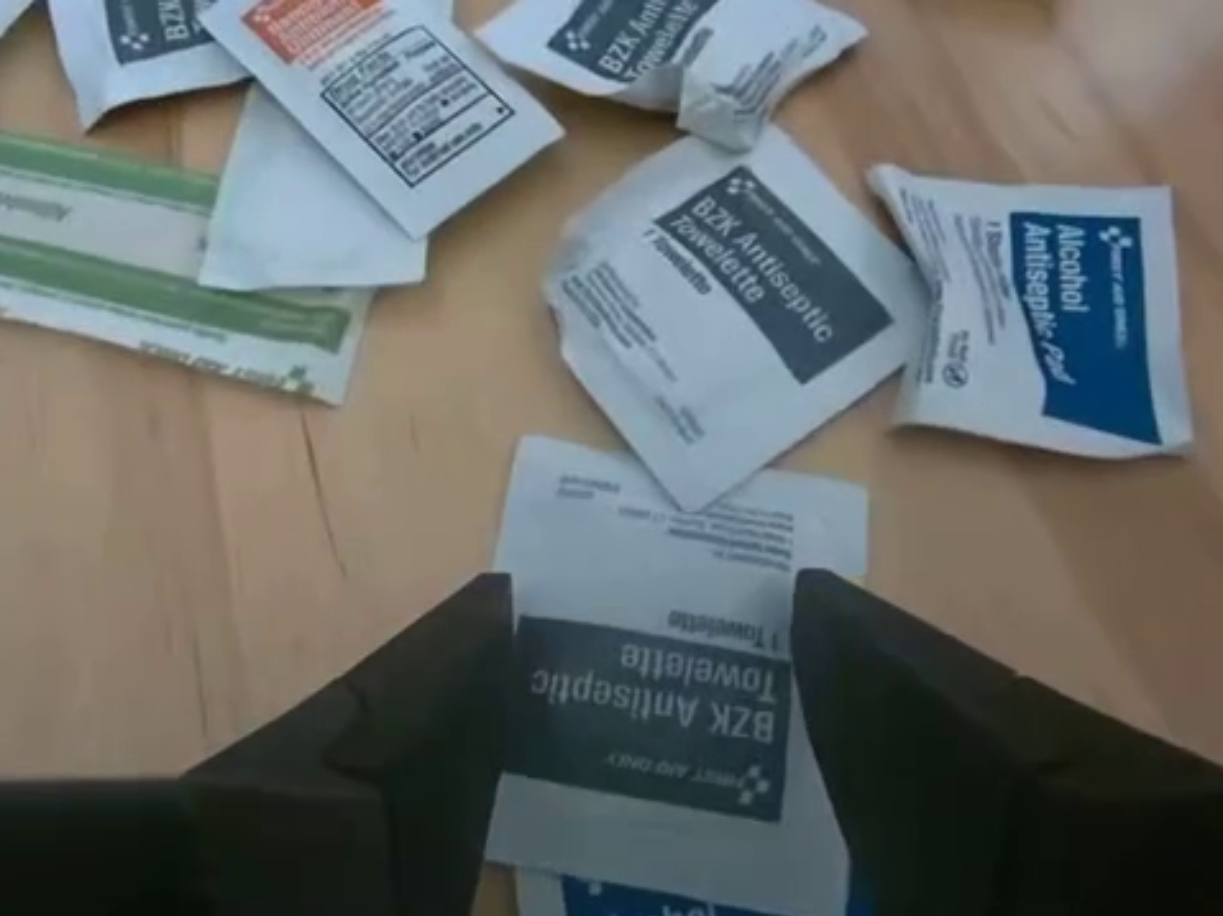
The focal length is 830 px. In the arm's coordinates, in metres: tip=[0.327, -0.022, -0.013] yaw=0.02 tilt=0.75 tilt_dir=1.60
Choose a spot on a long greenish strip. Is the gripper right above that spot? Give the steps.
Long greenish strip: at (93, 262)
Spot straight below the gripper: (660, 608)
Error right in the picture ≈ -0.088 m
Error up in the picture ≈ 0.055 m
Picture right, in the arm's axes = (cos(yaw), sin(yaw)) = (cos(0.02), sin(0.02)) = (1.000, 0.020)
Picture up, in the arm's axes = (-sin(yaw), cos(yaw)) = (-0.020, 1.000)
Move = error right · picture right + error up · picture up = -0.088 · (1.000, 0.020) + 0.055 · (-0.020, 1.000) = (-0.089, 0.053) m
New position = tip + move = (0.327, -0.022) + (-0.089, 0.053) = (0.238, 0.031) m
Length of the move = √((-0.089)² + 0.053²) = 0.104 m
Lined up (within 0.02 m)? 0.104 ≥ 0.02, so no
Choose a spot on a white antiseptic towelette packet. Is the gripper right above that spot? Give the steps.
White antiseptic towelette packet: at (681, 671)
Spot straight below the gripper: (660, 608)
Error right in the picture ≈ 0.002 m
Error up in the picture ≈ -0.008 m
Picture right, in the arm's axes = (cos(yaw), sin(yaw)) = (cos(0.02), sin(0.02)) = (1.000, 0.020)
Picture up, in the arm's axes = (-sin(yaw), cos(yaw)) = (-0.020, 1.000)
Move = error right · picture right + error up · picture up = 0.002 · (1.000, 0.020) + (-0.008) · (-0.020, 1.000) = (0.002, -0.008) m
New position = tip + move = (0.327, -0.022) + (0.002, -0.008) = (0.329, -0.030) m
Length of the move = √(0.002² + (-0.008)²) = 0.008 m
Lined up (within 0.02 m)? 0.008 < 0.02, so yes
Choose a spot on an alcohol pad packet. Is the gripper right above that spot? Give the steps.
Alcohol pad packet: at (1055, 305)
Spot straight below the gripper: (660, 608)
Error right in the picture ≈ 0.063 m
Error up in the picture ≈ 0.048 m
Picture right, in the arm's axes = (cos(yaw), sin(yaw)) = (cos(0.02), sin(0.02)) = (1.000, 0.020)
Picture up, in the arm's axes = (-sin(yaw), cos(yaw)) = (-0.020, 1.000)
Move = error right · picture right + error up · picture up = 0.063 · (1.000, 0.020) + 0.048 · (-0.020, 1.000) = (0.062, 0.049) m
New position = tip + move = (0.327, -0.022) + (0.062, 0.049) = (0.389, 0.027) m
Length of the move = √(0.062² + 0.049²) = 0.079 m
Lined up (within 0.02 m)? 0.079 ≥ 0.02, so no
